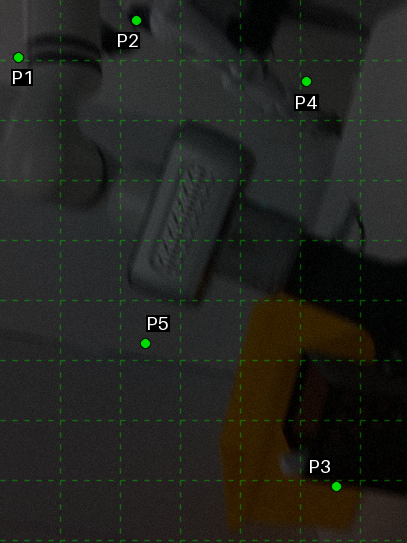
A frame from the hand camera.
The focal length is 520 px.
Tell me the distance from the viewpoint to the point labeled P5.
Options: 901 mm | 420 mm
901 mm

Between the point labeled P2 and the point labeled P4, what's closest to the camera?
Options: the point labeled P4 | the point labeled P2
the point labeled P2

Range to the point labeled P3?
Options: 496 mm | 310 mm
496 mm

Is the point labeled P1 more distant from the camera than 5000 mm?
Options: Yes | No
No

